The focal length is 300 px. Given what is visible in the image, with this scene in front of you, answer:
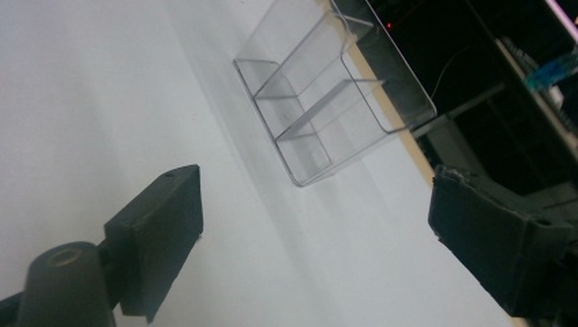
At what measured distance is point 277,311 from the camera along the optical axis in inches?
6.95

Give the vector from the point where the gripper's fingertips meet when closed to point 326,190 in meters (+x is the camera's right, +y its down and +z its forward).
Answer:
(0.024, 0.017, 0.141)

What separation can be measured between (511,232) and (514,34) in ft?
6.310

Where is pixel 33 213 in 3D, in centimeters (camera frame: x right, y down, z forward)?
(-11.1, 2.2, 12.8)

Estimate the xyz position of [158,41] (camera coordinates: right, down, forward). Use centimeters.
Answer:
(-9.4, -8.9, 21.5)

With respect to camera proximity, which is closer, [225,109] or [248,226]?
[248,226]

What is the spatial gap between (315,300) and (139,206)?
162 mm

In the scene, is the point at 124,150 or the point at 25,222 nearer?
the point at 25,222

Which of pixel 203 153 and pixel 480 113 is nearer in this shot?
pixel 203 153

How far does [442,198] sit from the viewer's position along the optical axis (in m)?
0.089

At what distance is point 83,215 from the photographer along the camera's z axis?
0.138 meters

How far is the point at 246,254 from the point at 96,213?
0.274 ft

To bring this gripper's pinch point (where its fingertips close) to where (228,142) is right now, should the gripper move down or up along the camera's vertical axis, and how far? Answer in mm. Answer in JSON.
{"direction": "up", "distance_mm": 21}

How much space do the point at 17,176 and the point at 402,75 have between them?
0.761ft

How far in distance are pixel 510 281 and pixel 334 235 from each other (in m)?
0.171

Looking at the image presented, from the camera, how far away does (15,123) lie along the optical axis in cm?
13.9

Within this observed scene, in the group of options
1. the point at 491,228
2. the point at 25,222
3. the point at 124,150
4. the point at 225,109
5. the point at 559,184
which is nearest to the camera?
the point at 491,228

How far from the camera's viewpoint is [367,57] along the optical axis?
23.1 cm

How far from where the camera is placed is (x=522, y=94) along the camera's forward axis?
1117 mm

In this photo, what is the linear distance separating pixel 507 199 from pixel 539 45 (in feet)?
6.249

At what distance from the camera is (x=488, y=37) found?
1236 mm

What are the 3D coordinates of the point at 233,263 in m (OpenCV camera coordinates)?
(-0.032, 0.059, 0.173)

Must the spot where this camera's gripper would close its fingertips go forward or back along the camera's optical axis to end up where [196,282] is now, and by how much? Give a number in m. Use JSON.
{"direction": "forward", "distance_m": 0.044}

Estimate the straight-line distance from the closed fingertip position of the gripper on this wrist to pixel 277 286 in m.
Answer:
0.102

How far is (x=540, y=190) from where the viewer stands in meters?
1.355

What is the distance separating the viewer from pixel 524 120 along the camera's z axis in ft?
4.183

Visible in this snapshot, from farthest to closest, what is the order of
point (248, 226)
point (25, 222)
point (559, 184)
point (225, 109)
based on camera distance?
point (559, 184), point (225, 109), point (248, 226), point (25, 222)
